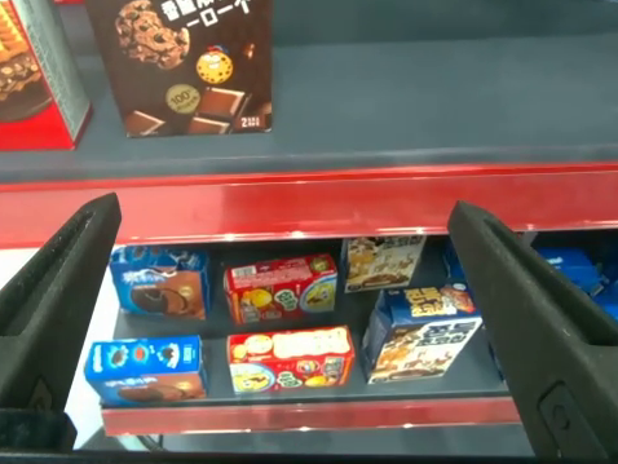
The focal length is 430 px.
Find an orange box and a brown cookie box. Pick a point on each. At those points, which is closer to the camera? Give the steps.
Orange box: pixel (292, 359), depth ≈ 47.0 cm
Brown cookie box: pixel (154, 45), depth ≈ 21.2 cm
Comparison: 21.2 < 47.0
Closer: brown cookie box
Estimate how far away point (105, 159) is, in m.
0.244
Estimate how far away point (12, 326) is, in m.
0.083
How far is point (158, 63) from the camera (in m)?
0.219
